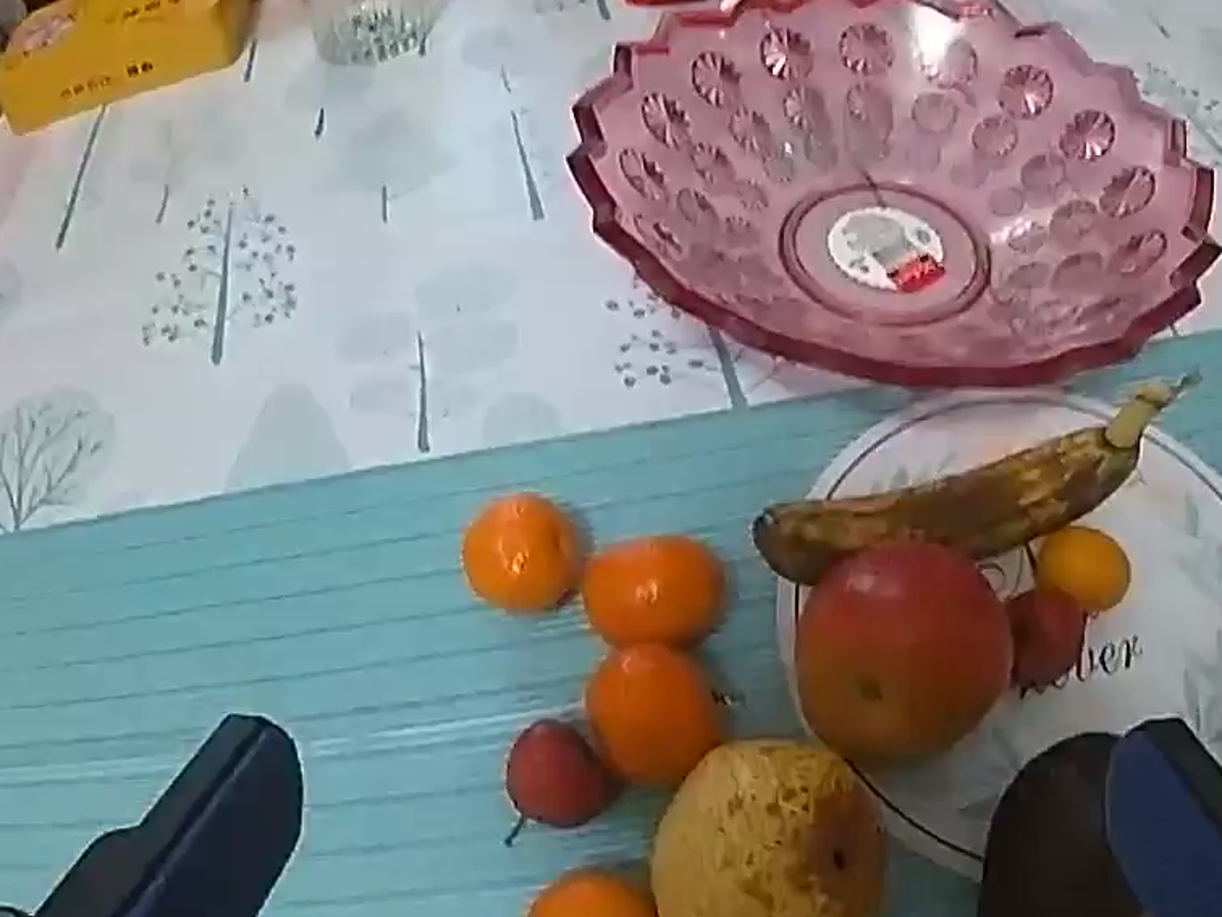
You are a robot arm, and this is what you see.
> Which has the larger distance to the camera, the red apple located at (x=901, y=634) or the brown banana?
the brown banana
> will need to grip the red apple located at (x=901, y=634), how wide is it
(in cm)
roughly 6.5cm
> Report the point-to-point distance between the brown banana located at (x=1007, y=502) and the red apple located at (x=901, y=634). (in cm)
roughly 7.8cm
